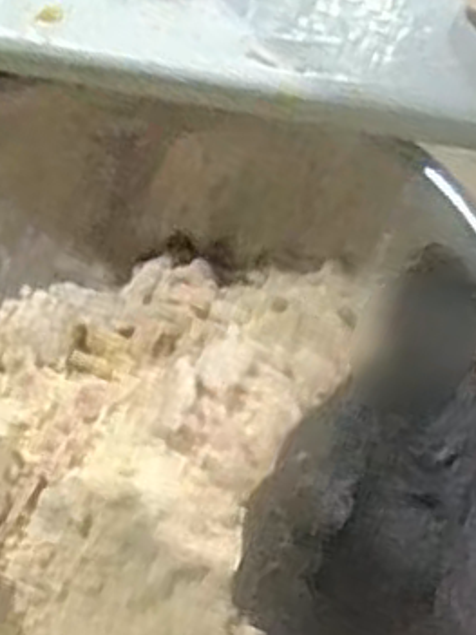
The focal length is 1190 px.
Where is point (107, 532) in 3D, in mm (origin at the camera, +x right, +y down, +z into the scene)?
(-44, 74, 400)

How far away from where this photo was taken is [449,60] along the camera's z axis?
1.539ft

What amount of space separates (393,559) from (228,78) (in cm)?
25.4

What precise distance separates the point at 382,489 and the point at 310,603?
3.4cm

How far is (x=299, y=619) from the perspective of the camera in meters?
0.280

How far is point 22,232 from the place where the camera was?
1.790 ft

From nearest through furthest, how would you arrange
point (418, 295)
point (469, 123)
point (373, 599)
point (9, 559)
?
point (373, 599), point (418, 295), point (9, 559), point (469, 123)

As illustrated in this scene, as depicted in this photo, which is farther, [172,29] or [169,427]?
[172,29]

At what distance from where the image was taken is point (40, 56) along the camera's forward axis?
479mm

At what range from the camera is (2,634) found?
0.407 metres

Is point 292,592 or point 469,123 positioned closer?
point 292,592

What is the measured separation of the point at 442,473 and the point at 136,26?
27.0cm

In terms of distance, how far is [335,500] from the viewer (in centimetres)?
27.0

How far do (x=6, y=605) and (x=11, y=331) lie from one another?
155 millimetres

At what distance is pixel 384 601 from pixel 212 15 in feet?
0.929

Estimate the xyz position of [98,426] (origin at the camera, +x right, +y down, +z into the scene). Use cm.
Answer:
(-5.1, 4.0, 43.4)

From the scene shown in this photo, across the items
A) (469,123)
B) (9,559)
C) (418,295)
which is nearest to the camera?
(418,295)

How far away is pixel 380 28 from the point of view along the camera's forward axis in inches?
18.69

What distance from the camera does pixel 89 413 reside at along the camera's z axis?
0.439 m

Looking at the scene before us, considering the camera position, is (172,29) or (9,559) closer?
(9,559)

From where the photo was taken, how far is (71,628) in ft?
1.326

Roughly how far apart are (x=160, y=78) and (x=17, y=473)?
0.539 feet

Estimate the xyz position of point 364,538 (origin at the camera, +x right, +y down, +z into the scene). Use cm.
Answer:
(2.9, 5.0, 26.9)
